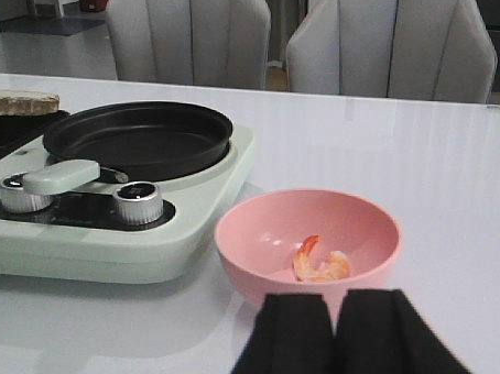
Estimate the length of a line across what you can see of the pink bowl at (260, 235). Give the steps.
Actual size ≈ 12.2 cm
Opposite edges: (215, 235), (393, 263)
Size in the image = √((393 − 215)² + (263 − 235)²) = 180 px
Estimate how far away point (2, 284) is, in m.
0.412
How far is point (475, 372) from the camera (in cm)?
35.1
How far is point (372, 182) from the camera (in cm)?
60.1
